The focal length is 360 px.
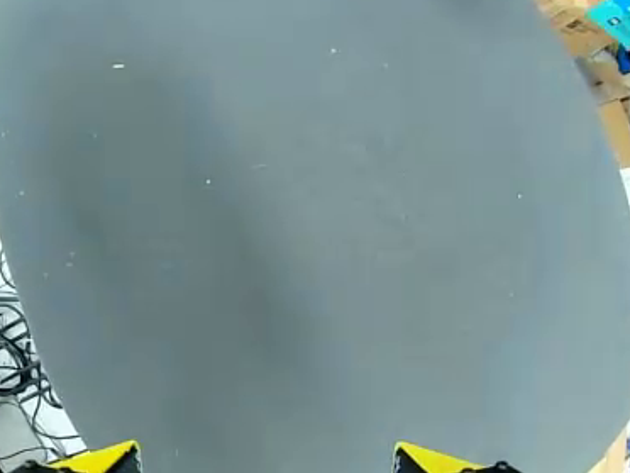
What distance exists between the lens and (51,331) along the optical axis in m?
0.19

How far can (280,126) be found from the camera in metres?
0.25

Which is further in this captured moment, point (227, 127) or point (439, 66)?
point (439, 66)

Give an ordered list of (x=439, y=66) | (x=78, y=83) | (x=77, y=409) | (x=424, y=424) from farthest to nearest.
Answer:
(x=439, y=66), (x=424, y=424), (x=78, y=83), (x=77, y=409)

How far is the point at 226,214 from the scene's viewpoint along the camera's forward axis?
9.19 inches

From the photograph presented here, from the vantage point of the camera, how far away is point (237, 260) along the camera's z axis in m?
0.23

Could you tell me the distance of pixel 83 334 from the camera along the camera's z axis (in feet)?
0.66

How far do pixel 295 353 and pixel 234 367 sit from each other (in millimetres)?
43

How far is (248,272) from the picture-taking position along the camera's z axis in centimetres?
23.3

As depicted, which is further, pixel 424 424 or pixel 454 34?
pixel 454 34

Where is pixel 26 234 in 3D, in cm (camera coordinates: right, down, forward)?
(-20.5, -1.3, 19.6)

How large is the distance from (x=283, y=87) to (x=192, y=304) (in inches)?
6.77

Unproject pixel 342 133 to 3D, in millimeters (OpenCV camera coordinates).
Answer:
(22, -78, 261)

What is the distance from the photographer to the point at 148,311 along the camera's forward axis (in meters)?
0.21

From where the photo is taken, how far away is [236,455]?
218 millimetres

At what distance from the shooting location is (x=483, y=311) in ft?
0.92

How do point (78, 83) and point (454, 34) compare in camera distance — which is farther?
point (454, 34)

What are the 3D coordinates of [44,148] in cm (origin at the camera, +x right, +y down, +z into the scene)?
(-19.4, -7.8, 20.5)

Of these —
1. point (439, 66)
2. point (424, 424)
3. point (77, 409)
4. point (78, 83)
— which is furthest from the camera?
point (439, 66)

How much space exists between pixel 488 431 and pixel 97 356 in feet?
1.14

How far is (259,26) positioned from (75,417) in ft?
1.11

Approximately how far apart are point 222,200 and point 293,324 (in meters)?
0.10

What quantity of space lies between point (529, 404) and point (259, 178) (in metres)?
0.34
